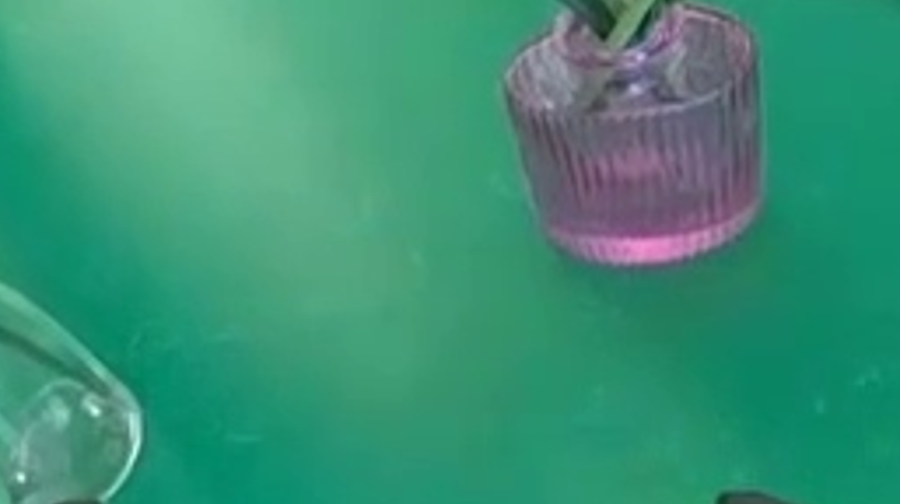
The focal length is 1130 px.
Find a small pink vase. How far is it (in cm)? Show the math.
Position in the image: (635, 127)
Edge pixels: (519, 145), (760, 128)
Apparent size = sqrt((760 - 519)^2 + (145 - 128)^2) = 242 px
True size: about 6.8 cm
Distance from the camera = focal length * true size / apparent size = 1130 * 6.8 / 242 = 31.8 cm
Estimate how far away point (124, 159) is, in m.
0.48
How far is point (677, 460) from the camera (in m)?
0.32
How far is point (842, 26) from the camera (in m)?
0.38
